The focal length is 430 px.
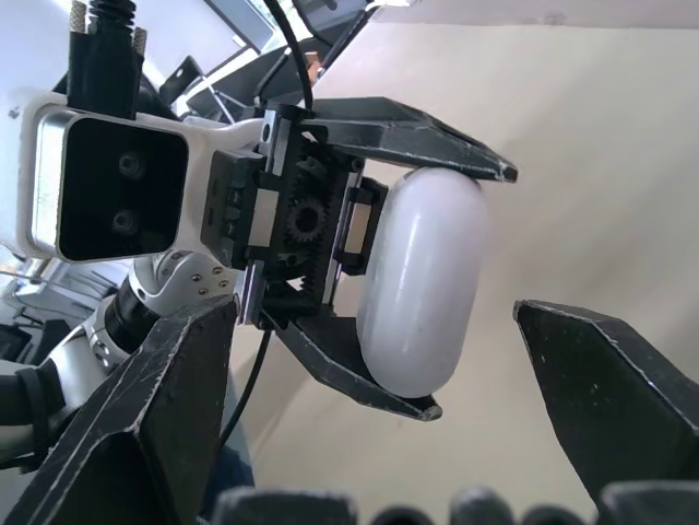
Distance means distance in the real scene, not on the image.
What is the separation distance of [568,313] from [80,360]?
0.308 metres

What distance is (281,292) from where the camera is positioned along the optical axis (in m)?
0.152

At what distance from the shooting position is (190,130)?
138 mm

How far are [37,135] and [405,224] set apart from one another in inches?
3.90

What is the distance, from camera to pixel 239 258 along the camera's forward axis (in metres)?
0.137

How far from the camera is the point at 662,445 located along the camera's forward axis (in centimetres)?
6.1

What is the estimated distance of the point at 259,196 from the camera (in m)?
0.134

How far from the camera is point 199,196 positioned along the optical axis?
0.145m

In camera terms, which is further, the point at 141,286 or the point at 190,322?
the point at 141,286

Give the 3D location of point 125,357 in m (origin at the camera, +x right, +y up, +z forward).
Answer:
(-0.146, -0.060, 0.274)

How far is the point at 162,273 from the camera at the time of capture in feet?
0.785

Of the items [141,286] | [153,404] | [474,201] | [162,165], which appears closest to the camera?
[153,404]

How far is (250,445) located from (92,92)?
10.25 inches

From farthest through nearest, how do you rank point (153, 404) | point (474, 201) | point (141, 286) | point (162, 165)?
point (141, 286) > point (162, 165) > point (474, 201) > point (153, 404)

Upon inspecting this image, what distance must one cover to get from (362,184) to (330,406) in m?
0.173

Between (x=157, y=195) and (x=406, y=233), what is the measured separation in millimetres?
83

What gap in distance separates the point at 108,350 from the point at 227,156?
202 millimetres

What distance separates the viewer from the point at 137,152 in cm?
12.1

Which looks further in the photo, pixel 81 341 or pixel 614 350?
pixel 81 341

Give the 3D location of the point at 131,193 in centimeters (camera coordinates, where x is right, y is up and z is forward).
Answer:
(-6.4, 2.0, 12.3)

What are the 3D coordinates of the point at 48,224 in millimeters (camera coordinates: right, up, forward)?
(-80, 10, 112)

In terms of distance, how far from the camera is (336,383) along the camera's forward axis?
0.117 m
